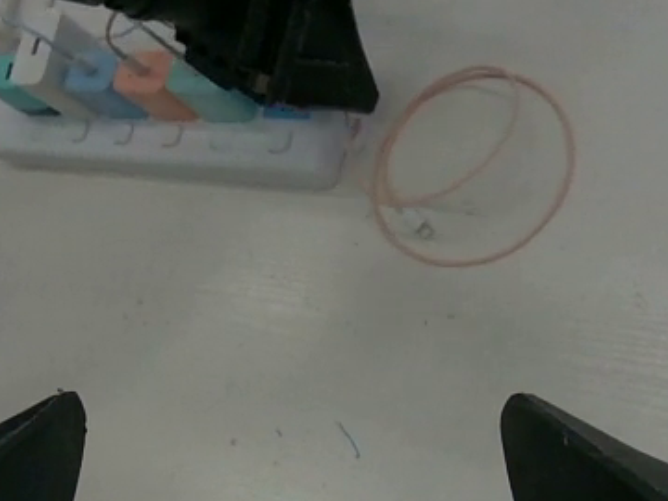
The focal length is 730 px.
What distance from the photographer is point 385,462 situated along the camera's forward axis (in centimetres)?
39.5

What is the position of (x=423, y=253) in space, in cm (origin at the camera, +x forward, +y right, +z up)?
(42.2, 5.1, -0.2)

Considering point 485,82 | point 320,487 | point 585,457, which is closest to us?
point 585,457

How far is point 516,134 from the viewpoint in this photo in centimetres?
42.1

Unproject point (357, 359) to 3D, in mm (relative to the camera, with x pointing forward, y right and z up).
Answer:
(419, 13, -63)

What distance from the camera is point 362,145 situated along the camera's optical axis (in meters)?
0.46

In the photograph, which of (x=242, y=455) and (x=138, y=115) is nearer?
(x=242, y=455)

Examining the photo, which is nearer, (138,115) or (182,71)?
(182,71)

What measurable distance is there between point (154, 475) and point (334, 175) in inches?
8.68

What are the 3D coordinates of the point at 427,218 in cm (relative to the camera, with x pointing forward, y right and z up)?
(42.8, 5.3, 1.8)

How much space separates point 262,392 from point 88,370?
140 mm

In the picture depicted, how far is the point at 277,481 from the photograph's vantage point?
1.365ft

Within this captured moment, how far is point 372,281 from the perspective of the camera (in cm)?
43.0

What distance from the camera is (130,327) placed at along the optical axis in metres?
0.49

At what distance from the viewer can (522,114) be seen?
424mm

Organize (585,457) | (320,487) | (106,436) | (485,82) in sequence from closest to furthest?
(585,457) → (320,487) → (485,82) → (106,436)

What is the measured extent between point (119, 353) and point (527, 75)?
0.31m

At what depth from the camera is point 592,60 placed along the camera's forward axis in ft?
1.37

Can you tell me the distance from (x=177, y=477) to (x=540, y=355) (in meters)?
0.23

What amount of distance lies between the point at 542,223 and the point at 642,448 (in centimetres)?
12.6

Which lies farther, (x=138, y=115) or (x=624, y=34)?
(x=138, y=115)

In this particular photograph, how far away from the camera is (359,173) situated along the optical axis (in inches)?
17.89

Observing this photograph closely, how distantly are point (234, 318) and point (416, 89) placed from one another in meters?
0.18
